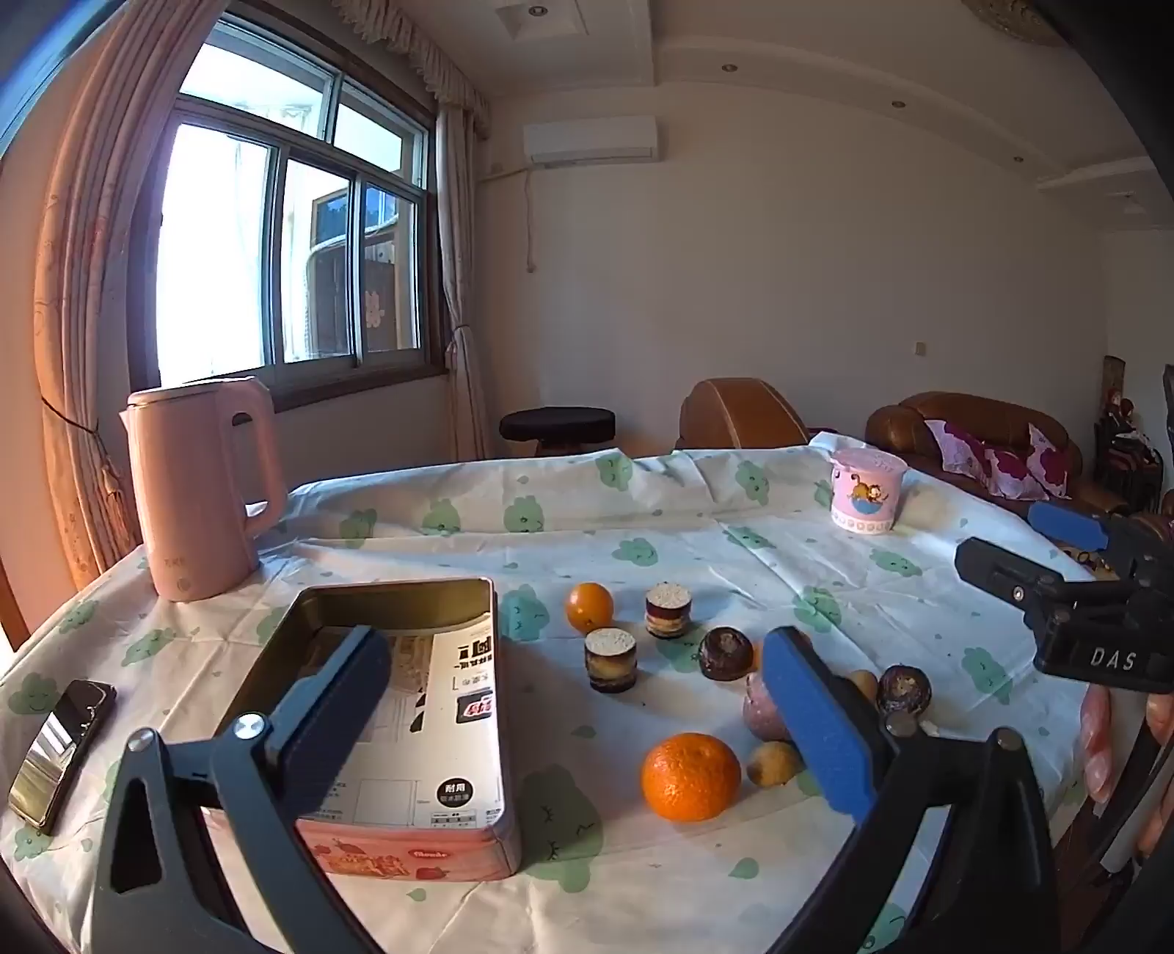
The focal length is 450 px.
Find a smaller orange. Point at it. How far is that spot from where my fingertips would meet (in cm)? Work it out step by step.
Where the fingertips would meet: pixel (573, 619), depth ≈ 13.1 cm
Smaller orange: pixel (589, 606), depth ≈ 31.2 cm
Ahead = object depth - fingertip depth = 31.2 - 13.1 = 18.1 cm
Right of the fingertips ≈ 1.1 cm
Down from the fingertips ≈ 3.9 cm
Distance = √(ahead² + right² + down²) = √(18.1² + 1.1² + 3.9²) = 18.5 cm
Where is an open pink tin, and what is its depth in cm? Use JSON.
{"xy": [412, 856], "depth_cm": 12.5}
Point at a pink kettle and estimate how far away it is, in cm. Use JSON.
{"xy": [202, 485], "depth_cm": 33.3}
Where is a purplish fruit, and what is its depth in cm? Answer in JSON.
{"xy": [760, 712], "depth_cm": 19.7}
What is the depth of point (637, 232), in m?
2.238
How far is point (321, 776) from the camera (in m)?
0.065
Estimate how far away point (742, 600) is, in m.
0.345
